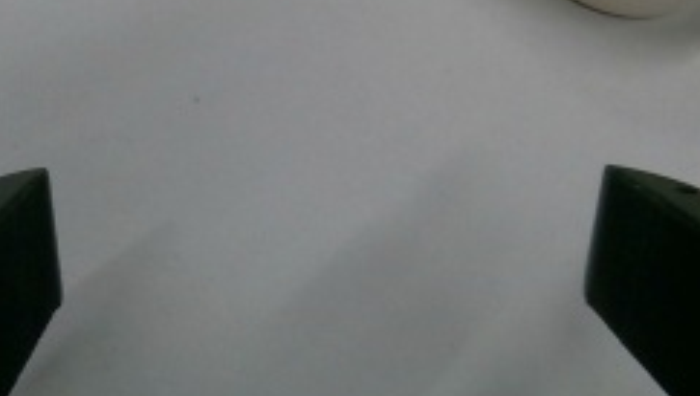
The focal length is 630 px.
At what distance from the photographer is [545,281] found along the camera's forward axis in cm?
13.1

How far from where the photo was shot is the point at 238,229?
12.3 centimetres

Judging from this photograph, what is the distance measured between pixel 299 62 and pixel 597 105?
0.070 m

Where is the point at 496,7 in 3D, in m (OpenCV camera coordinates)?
(0.036, -0.048, 0.163)

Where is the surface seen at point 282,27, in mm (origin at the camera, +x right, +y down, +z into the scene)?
(-16, -41, 148)

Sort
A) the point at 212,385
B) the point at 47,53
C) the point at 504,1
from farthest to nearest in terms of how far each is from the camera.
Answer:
the point at 504,1 → the point at 47,53 → the point at 212,385

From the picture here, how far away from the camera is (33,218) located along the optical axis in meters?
0.080

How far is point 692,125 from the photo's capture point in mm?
157

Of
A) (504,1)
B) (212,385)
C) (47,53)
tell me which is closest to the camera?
(212,385)

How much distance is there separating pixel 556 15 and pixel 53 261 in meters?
0.135

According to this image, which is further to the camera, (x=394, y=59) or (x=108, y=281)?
(x=394, y=59)

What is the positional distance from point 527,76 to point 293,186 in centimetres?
6.5

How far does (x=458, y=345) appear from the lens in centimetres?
12.1

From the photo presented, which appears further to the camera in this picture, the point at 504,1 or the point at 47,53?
the point at 504,1

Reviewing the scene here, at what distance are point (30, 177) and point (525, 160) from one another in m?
0.103

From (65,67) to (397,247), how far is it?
0.269 feet

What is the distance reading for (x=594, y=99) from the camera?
155 mm

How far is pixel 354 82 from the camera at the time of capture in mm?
144

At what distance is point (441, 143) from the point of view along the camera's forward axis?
0.141 metres

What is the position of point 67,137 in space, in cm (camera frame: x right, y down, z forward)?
(-5.9, -1.3, 12.4)

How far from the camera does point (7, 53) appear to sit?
13.0cm

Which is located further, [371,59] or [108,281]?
[371,59]

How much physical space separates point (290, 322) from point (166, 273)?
25 mm
